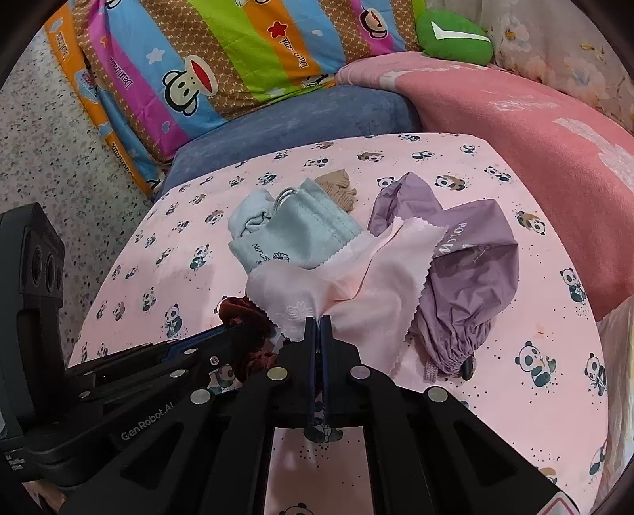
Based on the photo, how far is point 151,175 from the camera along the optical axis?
0.733 meters

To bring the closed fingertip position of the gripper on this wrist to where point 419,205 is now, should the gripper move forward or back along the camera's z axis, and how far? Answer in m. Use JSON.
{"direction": "forward", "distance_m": 0.034}

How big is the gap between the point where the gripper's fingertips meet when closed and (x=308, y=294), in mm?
23

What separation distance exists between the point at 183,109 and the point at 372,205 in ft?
2.606

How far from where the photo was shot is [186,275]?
0.820 ft

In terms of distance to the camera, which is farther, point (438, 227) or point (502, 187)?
point (502, 187)

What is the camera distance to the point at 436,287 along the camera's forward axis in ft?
0.399

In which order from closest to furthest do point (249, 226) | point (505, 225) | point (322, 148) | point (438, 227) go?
1. point (505, 225)
2. point (438, 227)
3. point (249, 226)
4. point (322, 148)

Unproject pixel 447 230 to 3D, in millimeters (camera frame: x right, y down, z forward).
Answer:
(76, -21, 129)

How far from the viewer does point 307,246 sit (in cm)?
18.4

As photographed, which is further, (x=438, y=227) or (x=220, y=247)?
(x=220, y=247)

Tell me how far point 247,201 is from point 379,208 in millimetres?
120

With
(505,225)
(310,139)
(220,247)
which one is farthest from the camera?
(310,139)

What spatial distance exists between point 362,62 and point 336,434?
1.035 metres

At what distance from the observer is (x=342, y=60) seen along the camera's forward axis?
2.292ft

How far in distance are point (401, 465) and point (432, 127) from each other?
651mm

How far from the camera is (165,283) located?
254mm

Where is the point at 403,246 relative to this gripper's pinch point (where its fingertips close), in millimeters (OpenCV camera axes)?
(47, -48, 5)

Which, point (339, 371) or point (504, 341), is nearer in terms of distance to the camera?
point (339, 371)

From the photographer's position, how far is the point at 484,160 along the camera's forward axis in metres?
0.247

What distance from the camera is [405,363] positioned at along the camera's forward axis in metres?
0.139

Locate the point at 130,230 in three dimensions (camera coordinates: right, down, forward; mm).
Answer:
(-606, -118, 617)

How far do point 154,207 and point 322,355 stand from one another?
537 millimetres

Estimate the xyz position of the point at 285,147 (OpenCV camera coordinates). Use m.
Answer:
(-0.076, -0.273, 0.511)

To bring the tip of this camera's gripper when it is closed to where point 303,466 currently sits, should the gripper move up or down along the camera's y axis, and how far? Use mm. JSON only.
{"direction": "down", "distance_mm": 84}

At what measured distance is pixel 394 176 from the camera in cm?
25.9

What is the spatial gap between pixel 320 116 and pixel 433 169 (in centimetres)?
40.4
